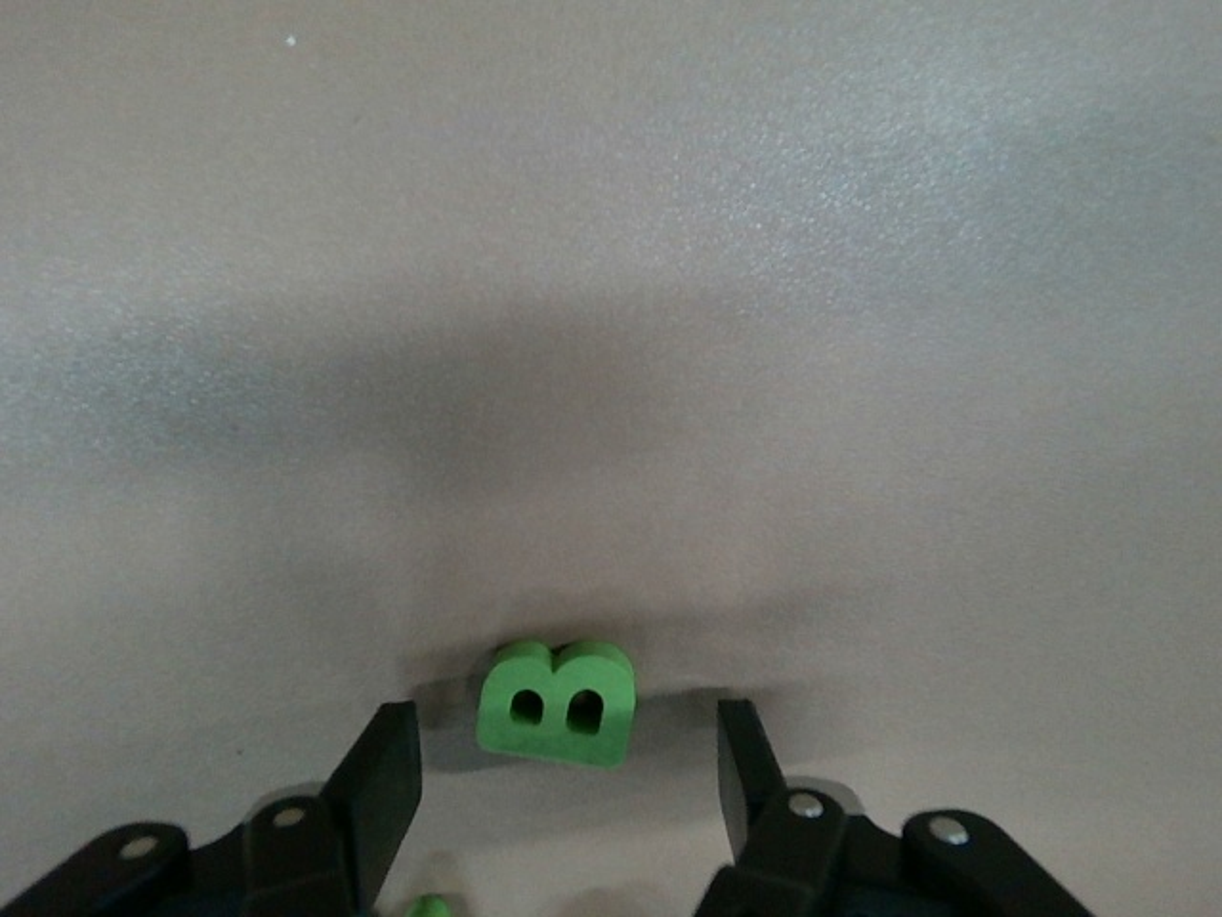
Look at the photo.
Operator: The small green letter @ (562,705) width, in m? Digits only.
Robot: 0.029
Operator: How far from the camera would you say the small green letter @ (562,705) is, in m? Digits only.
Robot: 0.143
